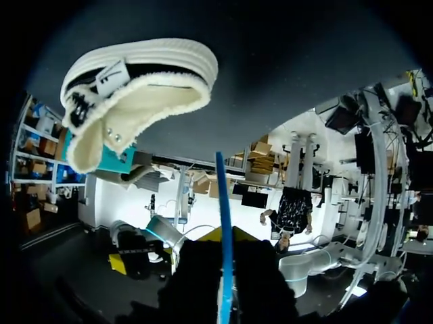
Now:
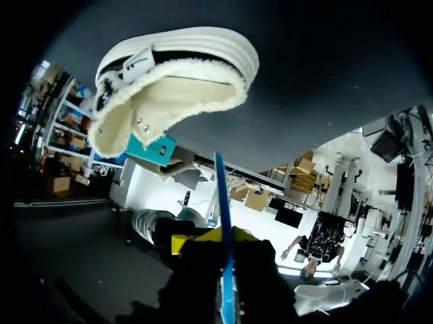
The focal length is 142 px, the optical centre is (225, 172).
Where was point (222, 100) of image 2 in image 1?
[188, 104]
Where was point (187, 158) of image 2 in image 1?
[146, 162]
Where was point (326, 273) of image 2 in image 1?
[305, 244]
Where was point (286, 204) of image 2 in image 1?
[249, 187]
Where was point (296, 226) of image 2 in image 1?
[263, 207]
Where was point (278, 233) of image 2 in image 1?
[247, 217]
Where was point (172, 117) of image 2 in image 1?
[141, 124]
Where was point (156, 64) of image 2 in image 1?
[131, 77]
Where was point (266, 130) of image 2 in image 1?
[223, 122]
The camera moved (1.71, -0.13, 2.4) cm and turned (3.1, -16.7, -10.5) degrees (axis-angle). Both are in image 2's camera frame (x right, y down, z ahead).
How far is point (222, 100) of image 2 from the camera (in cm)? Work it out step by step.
In image 1: (188, 104)
Lens distortion: too large to triangulate
Estimated depth ~ 11.9 cm
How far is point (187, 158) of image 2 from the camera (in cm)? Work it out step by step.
In image 1: (146, 162)
Lens distortion: too large to triangulate
Estimated depth ~ 210.4 cm
